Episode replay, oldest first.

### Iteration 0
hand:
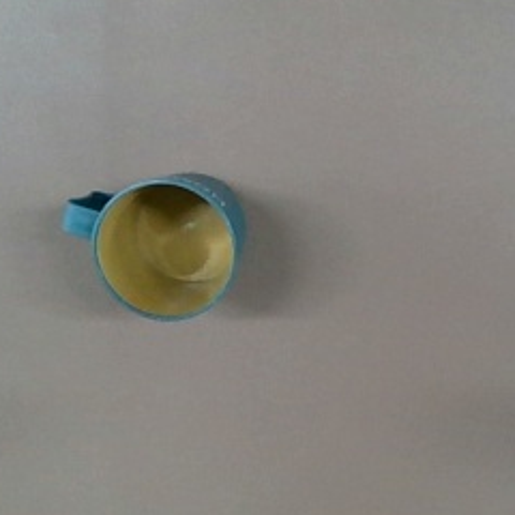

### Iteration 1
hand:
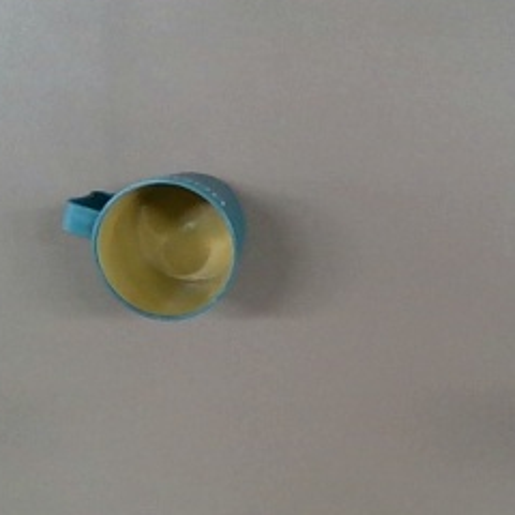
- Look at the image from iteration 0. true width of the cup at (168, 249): 87mm
